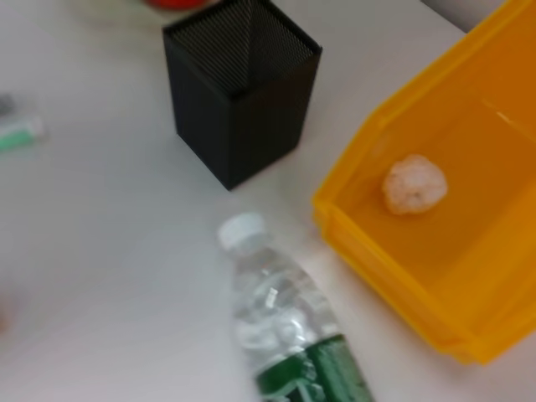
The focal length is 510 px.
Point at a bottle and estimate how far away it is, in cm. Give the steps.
Location: (293, 343)
Endpoints: (238, 340), (325, 299)
Size in pixels = sqrt((325 - 238)**2 + (340 - 299)**2) = 96 px
Physical size ~ 5.8 cm
Depth = focal length * physical size / size in pixels = 510 * 5.8 / 96 = 30.8 cm
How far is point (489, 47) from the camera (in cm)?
33.0
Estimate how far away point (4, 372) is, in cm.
30.8
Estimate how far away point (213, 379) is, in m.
0.318
